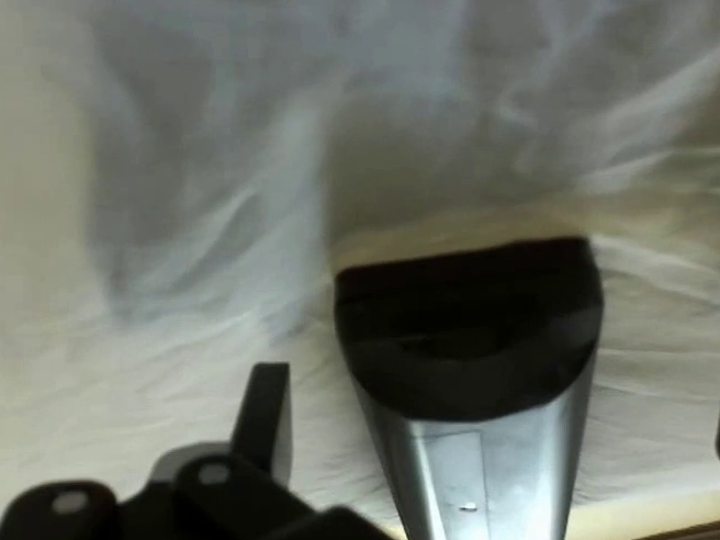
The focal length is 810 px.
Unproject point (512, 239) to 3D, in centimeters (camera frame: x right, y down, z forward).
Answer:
(3.0, -0.6, 16.0)

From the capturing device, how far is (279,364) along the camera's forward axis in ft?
0.493

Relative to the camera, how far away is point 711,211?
0.524ft

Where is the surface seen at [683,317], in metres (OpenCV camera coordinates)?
(0.074, 0.011, 0.185)

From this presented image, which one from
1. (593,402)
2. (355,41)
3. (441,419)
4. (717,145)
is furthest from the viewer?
(593,402)

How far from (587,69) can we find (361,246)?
0.168 feet

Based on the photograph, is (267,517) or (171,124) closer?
(267,517)

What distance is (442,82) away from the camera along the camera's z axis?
13.0cm

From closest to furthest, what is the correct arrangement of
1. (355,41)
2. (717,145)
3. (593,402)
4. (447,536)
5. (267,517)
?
(267,517) → (355,41) → (717,145) → (593,402) → (447,536)

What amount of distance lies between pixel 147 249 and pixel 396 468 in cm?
9.8

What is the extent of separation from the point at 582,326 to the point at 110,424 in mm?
102

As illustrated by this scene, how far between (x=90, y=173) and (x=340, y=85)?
41 millimetres

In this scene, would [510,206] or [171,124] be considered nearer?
[171,124]

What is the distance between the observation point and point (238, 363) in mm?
170

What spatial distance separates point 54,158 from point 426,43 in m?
0.059

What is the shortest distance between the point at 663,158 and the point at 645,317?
4.8cm

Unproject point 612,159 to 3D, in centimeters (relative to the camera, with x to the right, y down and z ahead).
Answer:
(4.6, -2.0, 14.7)

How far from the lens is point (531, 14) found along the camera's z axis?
0.414ft

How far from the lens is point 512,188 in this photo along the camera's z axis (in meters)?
0.148

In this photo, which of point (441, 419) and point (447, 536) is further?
point (447, 536)

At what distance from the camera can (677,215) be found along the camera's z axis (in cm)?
15.9

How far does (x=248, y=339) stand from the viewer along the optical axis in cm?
16.4

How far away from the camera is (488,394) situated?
173 millimetres
